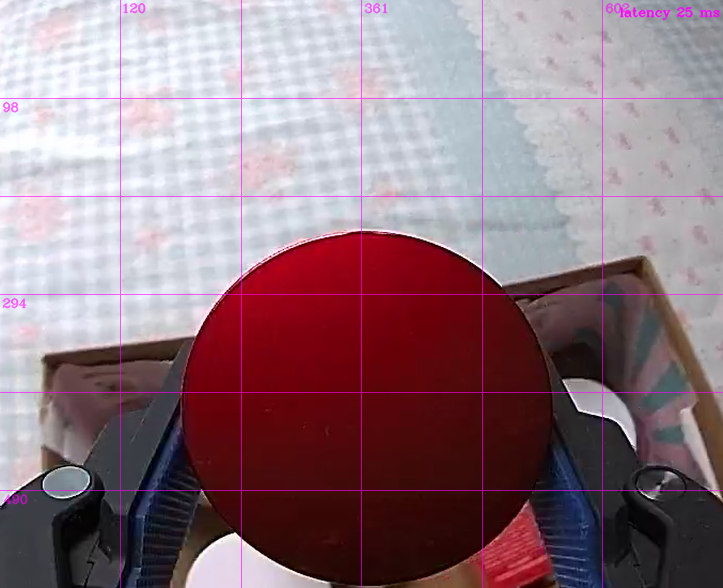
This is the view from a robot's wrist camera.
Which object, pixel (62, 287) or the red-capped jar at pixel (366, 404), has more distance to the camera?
Pixel (62, 287).
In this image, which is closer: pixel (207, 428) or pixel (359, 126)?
Pixel (207, 428).
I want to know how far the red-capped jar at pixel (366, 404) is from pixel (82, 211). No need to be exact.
Approx. 16 inches.
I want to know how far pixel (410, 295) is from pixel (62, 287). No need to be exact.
Approx. 15 inches.
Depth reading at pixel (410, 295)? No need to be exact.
Approx. 4 inches.
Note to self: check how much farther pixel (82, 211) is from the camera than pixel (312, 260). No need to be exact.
Approx. 14 inches.
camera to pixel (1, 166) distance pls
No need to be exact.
Approx. 18 inches.
